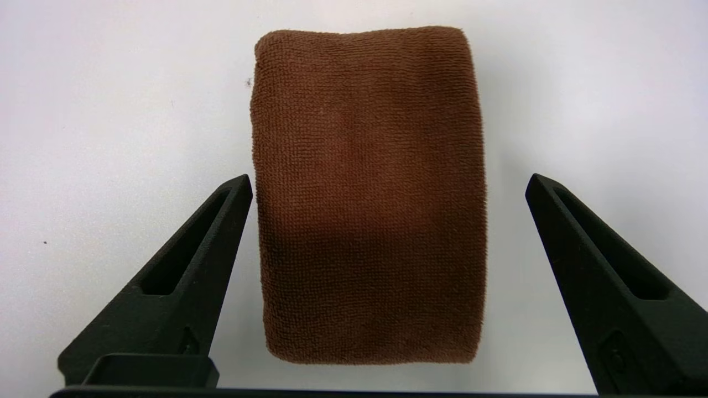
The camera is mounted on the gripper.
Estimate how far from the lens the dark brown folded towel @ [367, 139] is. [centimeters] 12.5
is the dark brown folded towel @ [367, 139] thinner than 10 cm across yes
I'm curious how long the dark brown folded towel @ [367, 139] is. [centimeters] 12.5
